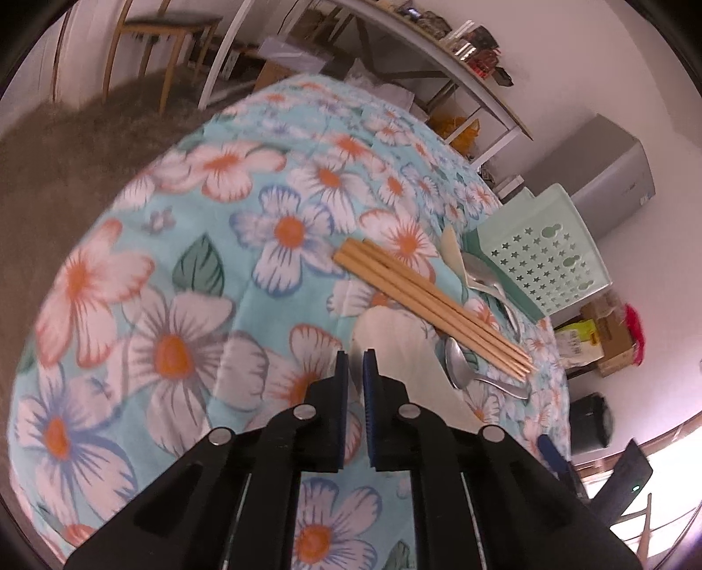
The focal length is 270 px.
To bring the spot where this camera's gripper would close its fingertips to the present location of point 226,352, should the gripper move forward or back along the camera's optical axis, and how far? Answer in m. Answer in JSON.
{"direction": "back", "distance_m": 0.034}

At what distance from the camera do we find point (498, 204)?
0.42 m

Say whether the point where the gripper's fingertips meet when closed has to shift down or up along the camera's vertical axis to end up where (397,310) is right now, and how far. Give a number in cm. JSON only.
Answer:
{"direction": "up", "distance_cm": 2.6}

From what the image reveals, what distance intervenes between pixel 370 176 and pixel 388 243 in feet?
0.19

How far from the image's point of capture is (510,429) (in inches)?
7.14

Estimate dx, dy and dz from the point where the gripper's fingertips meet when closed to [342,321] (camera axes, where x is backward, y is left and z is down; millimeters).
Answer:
(-5, 4, -22)

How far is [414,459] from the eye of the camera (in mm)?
63

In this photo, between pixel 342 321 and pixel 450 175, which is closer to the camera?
pixel 342 321

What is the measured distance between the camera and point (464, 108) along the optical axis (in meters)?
1.50

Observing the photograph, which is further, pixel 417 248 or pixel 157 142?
pixel 157 142

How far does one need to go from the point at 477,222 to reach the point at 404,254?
0.22 meters

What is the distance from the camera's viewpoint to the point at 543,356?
29.8 cm

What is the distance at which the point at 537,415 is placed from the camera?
0.23 meters

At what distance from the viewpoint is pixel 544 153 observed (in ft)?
5.28

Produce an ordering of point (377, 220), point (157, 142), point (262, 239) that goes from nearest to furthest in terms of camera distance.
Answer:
1. point (262, 239)
2. point (377, 220)
3. point (157, 142)

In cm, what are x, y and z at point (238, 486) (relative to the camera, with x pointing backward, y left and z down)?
(-5.7, 3.1, 5.4)

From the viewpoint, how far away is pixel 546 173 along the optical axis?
1.56 metres

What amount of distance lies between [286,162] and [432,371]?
0.508 feet

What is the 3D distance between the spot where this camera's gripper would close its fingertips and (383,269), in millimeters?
63

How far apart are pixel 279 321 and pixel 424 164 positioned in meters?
0.27

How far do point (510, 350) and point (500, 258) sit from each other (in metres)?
0.10

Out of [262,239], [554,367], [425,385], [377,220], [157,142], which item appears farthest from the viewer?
[157,142]

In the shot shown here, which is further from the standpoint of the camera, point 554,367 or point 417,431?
point 554,367

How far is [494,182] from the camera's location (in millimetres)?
1789

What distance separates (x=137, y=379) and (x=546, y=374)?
1.353 ft

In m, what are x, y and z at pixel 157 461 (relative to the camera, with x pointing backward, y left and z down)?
(-0.062, 0.067, 0.058)

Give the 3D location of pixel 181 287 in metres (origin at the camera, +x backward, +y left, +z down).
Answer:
(-0.095, 0.070, -0.003)
